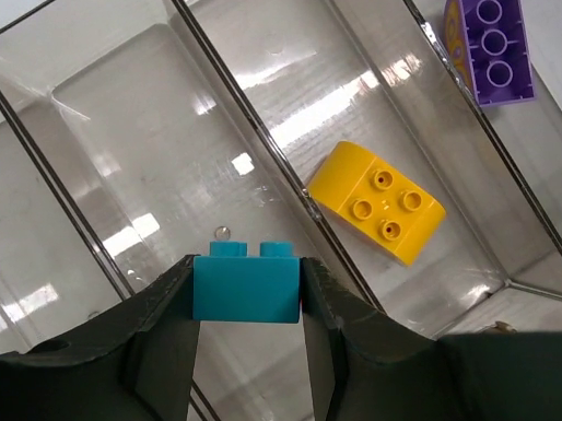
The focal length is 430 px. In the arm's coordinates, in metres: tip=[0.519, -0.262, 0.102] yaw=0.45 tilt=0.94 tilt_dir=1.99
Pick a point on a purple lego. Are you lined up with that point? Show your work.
Purple lego: at (483, 20)
Going straight down, the gripper lands at: (249, 264)
Gap right in the picture: about 0.120 m
Gap up in the picture: about 0.121 m
Picture right, in the arm's axes = (cos(yaw), sin(yaw)) = (cos(0.45), sin(0.45)) = (0.900, 0.435)
Picture up, in the arm's axes = (-sin(yaw), cos(yaw)) = (-0.435, 0.900)
Move = gap right * picture right + gap up * picture up = 0.120 * (0.900, 0.435) + 0.121 * (-0.435, 0.900) = (0.055, 0.161) m
New position = tip + move = (0.519, -0.262) + (0.055, 0.161) = (0.574, -0.101) m
Length of the move = sqrt(0.055^2 + 0.161^2) = 0.170 m
Lined up (within 0.02 m)? 0.170 >= 0.02, so no
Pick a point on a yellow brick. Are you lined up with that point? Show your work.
Yellow brick: at (354, 184)
Going straight down, the gripper lands at: (249, 264)
Gap right in the picture: about 0.047 m
Gap up in the picture: about 0.033 m
Picture right, in the arm's axes = (cos(yaw), sin(yaw)) = (cos(0.45), sin(0.45)) = (0.900, 0.435)
Picture up, in the arm's axes = (-sin(yaw), cos(yaw)) = (-0.435, 0.900)
Move = gap right * picture right + gap up * picture up = 0.047 * (0.900, 0.435) + 0.033 * (-0.435, 0.900) = (0.028, 0.050) m
New position = tip + move = (0.519, -0.262) + (0.028, 0.050) = (0.547, -0.212) m
Length of the move = sqrt(0.028^2 + 0.050^2) = 0.057 m
Lined up (within 0.02 m)? 0.057 >= 0.02, so no
